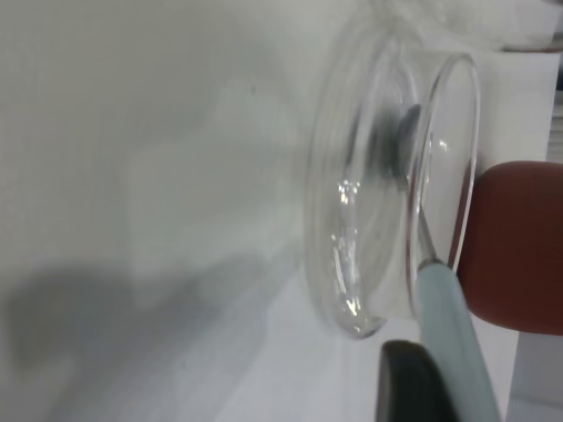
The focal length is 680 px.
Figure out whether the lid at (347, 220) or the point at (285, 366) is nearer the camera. The point at (285, 366)
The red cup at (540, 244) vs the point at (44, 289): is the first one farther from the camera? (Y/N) Y
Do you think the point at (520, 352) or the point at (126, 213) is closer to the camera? The point at (126, 213)
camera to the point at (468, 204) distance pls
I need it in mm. 360 mm
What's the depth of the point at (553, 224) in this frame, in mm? 337 mm
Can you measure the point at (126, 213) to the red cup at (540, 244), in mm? 279 mm
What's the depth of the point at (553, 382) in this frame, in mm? 1590 mm
